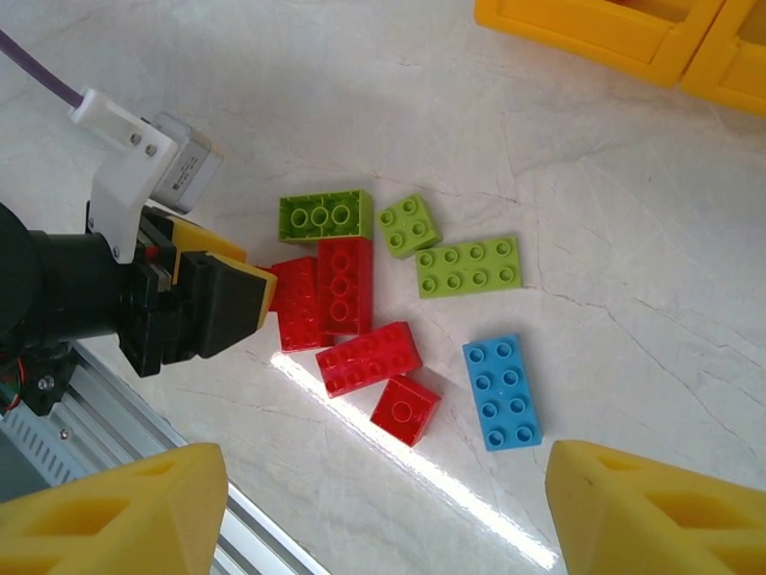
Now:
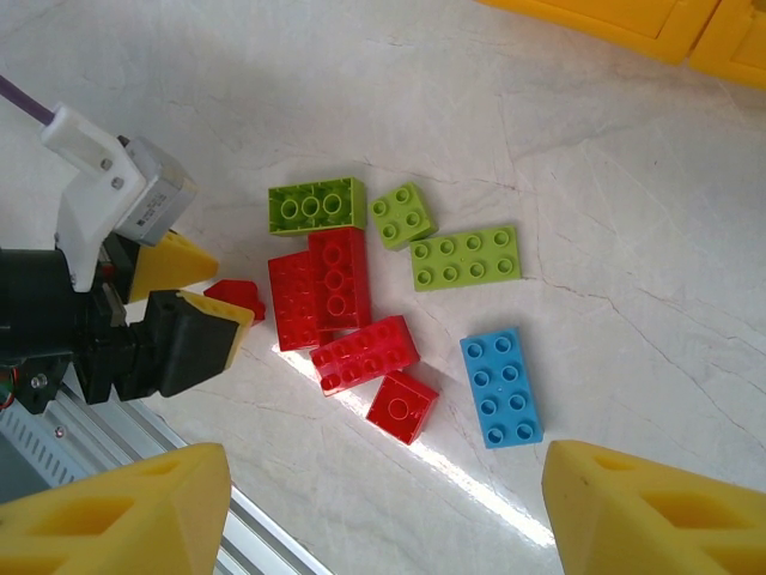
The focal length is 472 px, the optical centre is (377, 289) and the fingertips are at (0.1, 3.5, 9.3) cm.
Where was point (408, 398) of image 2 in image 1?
[411, 401]
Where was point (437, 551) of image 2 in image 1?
[437, 554]
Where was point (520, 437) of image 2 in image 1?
[519, 440]
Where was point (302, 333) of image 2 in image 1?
[303, 335]
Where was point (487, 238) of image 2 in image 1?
[490, 248]
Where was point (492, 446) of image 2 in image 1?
[492, 448]
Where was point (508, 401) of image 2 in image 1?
[509, 404]
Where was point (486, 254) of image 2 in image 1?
[488, 263]
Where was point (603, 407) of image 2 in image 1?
[600, 412]
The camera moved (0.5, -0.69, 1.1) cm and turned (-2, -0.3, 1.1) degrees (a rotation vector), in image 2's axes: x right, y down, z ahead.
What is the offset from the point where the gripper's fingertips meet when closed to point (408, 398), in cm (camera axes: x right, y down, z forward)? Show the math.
Match in image 1: (411, 401)
Lens distortion: small
With the camera's turn undone = (411, 401) rotated by (2, 0.3, -1.1) degrees = (415, 383)
Shift in y = 383 − 398 = -15 px
Pixels from centre = 383 − 289 = 94 px
Depth = (focal length × move down − pixels from centre × move ahead) ÷ shift = (472 × (-0.69) − 94 × 1.1) ÷ (-15) = (-325.68 − 103.4) ÷ (-15) = -429.08 ÷ (-15) = 28.6 cm
Right of the camera = (x − centre x) × depth ÷ focal length = (408 − 377) × 28.6 ÷ 472 = 1.9 cm
Down from the camera = (y − centre y) × depth ÷ focal length = (398 − 289) × 28.6 ÷ 472 = 6.6 cm
From the fingertips = (right, down, depth) − fingertips = (1.9, 6.6, 28.6) − (0.1, 3.5, 9.3) = (1.8, 3.1, 19.3) cm
Is that point where the fingertips would close? no
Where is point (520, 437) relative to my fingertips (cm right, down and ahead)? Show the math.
Match in image 1: (519, 440)
Lens distortion: small, but the shift is too small to rely on once the turn is undone
Depth ≈ 25.3 cm
Right of the camera = (x − centre x) × depth ÷ focal length = (520 − 377) × 25.3 ÷ 472 = 7.7 cm
Down from the camera = (y − centre y) × depth ÷ focal length = (437 − 289) × 25.3 ÷ 472 = 7.9 cm
From the fingertips = (right, down, depth) − fingertips = (7.7, 7.9, 25.3) − (0.1, 3.5, 9.3) = (7.6, 4.4, 16.0) cm
Is that point where the fingertips would close? no
